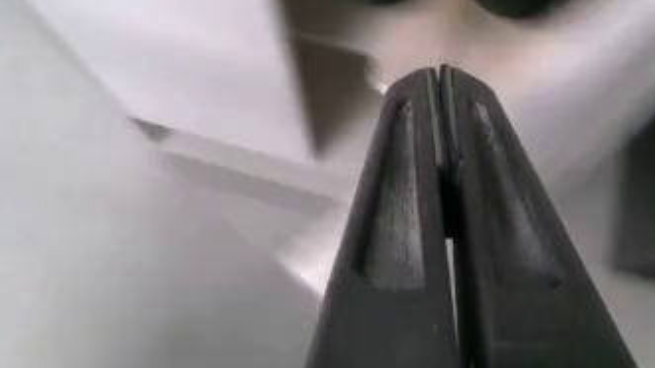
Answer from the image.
The spot at pixel (x=270, y=169) has a depth from the camera of 98 centimeters.
Judging by eye, the spot at pixel (x=129, y=119) is 102 centimeters from the camera.
The camera sees the spot at pixel (x=38, y=38) at a depth of 107 centimeters.
In camera coordinates, the spot at pixel (x=295, y=184) has a depth of 97 centimeters.
The camera is separated from the spot at pixel (x=0, y=216) by 100 centimeters.
A string stretched from the spot at pixel (x=295, y=184) to the spot at pixel (x=270, y=169) would measure 5 centimeters.
Straight-line distance, the spot at pixel (x=38, y=38) to the spot at pixel (x=0, y=216): 29 centimeters.
